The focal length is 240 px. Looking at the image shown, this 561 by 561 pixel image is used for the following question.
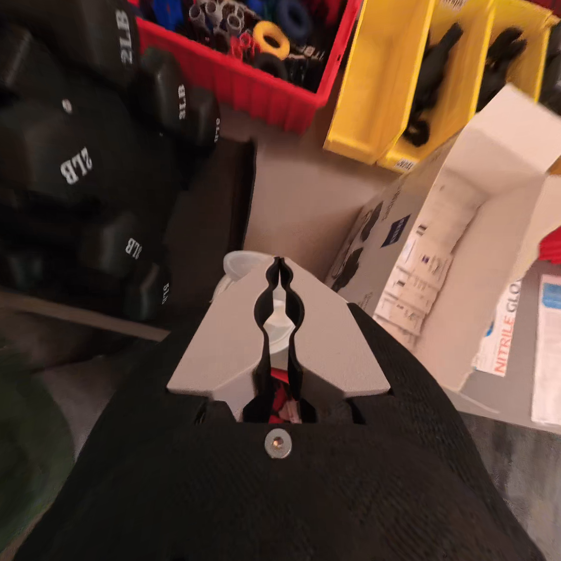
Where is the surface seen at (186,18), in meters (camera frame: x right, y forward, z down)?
(-0.156, 0.393, -0.436)

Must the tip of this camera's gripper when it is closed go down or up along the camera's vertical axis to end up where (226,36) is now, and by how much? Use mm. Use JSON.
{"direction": "up", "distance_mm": 390}

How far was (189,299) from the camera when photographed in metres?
0.387

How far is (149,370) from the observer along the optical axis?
0.230 ft

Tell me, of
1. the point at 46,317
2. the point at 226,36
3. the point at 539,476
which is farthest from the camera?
the point at 539,476

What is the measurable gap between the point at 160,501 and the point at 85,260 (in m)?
0.207

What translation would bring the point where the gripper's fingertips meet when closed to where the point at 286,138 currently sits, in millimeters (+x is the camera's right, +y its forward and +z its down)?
(12, 279, -248)

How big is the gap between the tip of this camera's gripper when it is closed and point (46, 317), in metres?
0.570

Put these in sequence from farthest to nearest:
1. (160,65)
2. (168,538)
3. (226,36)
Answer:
1. (226,36)
2. (160,65)
3. (168,538)

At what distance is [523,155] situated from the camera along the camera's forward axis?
0.239 m

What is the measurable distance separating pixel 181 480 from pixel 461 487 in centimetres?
5.4

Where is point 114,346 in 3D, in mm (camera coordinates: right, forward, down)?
(-394, 561, 158)

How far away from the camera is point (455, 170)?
28.9cm

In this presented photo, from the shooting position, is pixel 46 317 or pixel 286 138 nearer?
pixel 286 138

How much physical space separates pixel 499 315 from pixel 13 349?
2.560 feet

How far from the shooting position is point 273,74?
404mm

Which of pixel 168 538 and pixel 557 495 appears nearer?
pixel 168 538

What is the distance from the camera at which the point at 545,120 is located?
0.227 metres

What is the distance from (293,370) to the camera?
7.6 cm

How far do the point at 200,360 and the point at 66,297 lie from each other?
420mm

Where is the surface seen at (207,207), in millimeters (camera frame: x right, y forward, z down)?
(-124, 397, -123)

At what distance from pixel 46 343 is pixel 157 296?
32.5 centimetres

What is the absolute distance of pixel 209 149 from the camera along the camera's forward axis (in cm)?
33.5

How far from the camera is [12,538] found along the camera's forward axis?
276 millimetres

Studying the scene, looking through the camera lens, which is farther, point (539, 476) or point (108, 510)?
point (539, 476)

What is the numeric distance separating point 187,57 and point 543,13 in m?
0.592

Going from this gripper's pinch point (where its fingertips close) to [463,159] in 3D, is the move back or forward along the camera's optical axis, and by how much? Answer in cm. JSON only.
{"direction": "forward", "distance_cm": 11.8}
